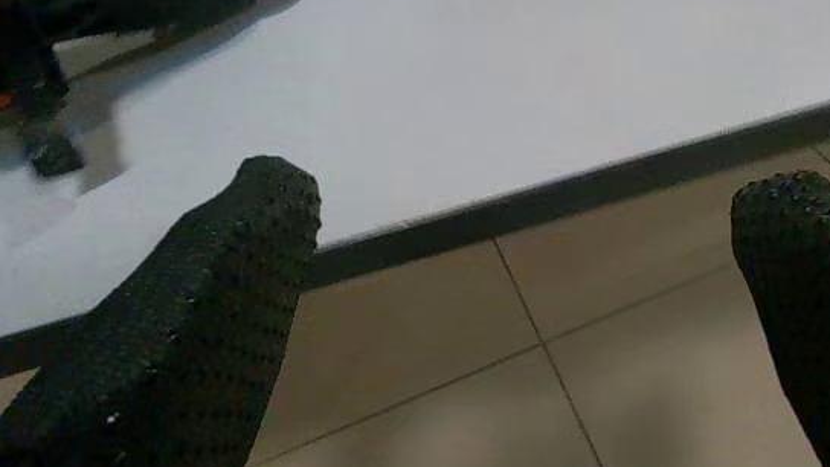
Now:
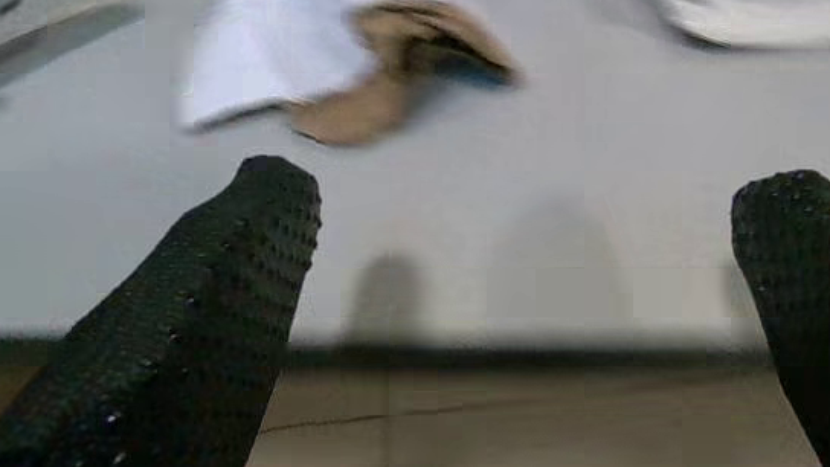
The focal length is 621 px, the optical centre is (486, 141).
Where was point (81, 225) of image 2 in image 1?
[772, 39]
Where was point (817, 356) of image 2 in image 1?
on the gripper
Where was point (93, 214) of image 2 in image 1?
[771, 31]
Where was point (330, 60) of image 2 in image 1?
out of view
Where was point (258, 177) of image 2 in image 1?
on the gripper
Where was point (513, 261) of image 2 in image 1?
out of view
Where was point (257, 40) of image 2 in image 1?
out of view
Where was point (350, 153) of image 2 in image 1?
out of view
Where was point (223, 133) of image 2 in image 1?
out of view
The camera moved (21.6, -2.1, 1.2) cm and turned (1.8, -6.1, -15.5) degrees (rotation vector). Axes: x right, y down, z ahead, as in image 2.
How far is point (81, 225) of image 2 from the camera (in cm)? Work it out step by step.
In image 1: (772, 39)
Lens distortion: small
Without the rotation = (772, 39) rotated by (-1.8, 6.1, 15.5) degrees = (871, 147)
Disparity in x = 871 - 81 = 790 px
Pixels from centre = 871 - 486 = 385 px
Depth = (focal length * move right - pixels from centre * move ahead) / disparity = (621 * 21.6 - 385 * 1.2) / 790 = (13413.6 - 462) / 790 = 12951.6 / 790 = 16.4 cm
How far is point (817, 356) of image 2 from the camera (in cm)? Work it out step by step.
In image 1: it moves with the camera, so can't triangulate
Depth ≈ 7.8 cm
